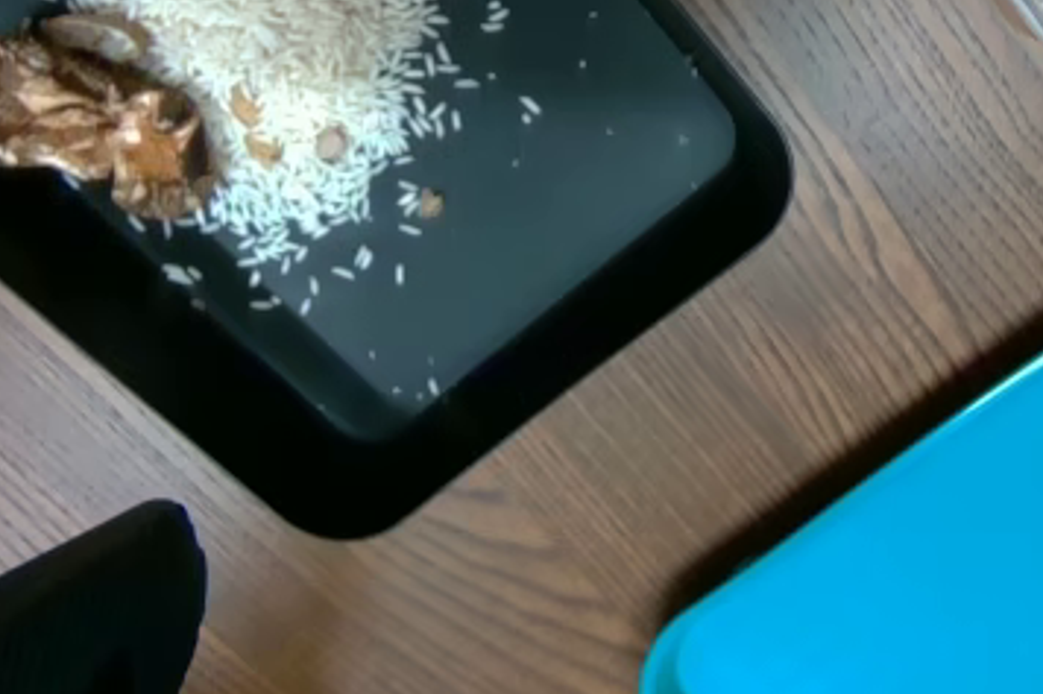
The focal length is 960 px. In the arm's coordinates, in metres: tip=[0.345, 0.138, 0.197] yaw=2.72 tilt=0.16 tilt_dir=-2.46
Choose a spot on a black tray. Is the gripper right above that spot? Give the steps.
Black tray: at (613, 200)
Spot straight below the gripper: (611, 124)
Gap right in the image ≈ 0.001 m
Gap up in the image ≈ -0.024 m
Image right, in the arm's axes = (cos(yaw), sin(yaw)) = (cos(2.72), sin(2.72)) = (-0.912, 0.409)
Image up, in the arm's axes = (-sin(yaw), cos(yaw)) = (-0.409, -0.912)
Move = gap right × image right + gap up × image up = 0.001 × (-0.912, 0.409) + (-0.024) × (-0.409, -0.912) = (0.009, 0.022) m
New position = tip + move = (0.345, 0.138) + (0.009, 0.022) = (0.354, 0.160) m
Distance to move = √(0.009² + 0.022²) = 0.024 m
Lined up (within 0.02 m)? 0.024 ≥ 0.02, so no
